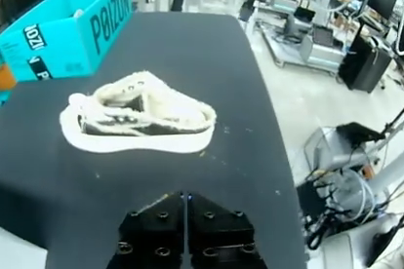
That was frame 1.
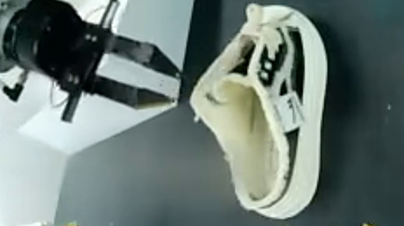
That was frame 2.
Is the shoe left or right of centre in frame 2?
Right
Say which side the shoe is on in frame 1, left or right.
Left
